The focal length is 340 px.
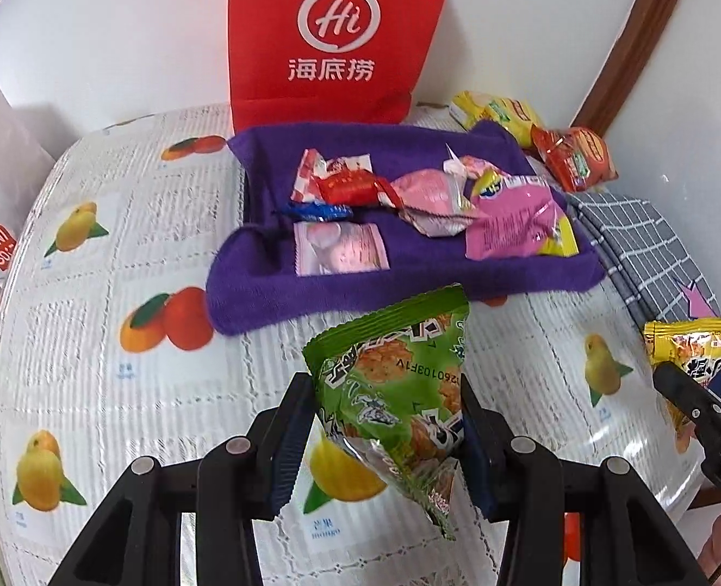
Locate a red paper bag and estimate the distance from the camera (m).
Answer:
[330, 28], 0.263 m

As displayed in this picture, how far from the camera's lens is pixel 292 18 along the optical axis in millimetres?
245

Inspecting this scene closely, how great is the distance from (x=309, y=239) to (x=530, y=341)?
0.662ft

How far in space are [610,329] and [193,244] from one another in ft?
1.368

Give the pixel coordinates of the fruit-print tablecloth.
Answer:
[140, 272]

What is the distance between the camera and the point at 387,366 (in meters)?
0.096

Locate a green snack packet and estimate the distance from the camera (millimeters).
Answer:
[401, 398], 89 millimeters

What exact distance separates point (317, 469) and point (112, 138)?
484mm

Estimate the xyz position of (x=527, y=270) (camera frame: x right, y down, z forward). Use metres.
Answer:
(0.143, -0.020, 0.262)

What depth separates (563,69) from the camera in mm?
454

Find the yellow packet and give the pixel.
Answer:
(695,347)

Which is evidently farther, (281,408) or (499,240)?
(499,240)

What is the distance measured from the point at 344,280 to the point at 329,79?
0.254 metres

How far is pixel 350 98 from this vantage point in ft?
1.153

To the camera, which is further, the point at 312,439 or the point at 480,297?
the point at 480,297

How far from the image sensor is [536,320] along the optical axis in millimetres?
274

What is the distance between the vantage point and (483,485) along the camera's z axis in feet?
0.224

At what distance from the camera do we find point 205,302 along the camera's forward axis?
8.35 inches

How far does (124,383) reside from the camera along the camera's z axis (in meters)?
0.189

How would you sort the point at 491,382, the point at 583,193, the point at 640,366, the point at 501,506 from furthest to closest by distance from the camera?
the point at 583,193
the point at 640,366
the point at 491,382
the point at 501,506

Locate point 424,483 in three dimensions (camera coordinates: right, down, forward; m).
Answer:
(0.018, 0.054, 0.083)

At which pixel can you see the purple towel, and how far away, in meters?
(330, 293), 0.227 meters
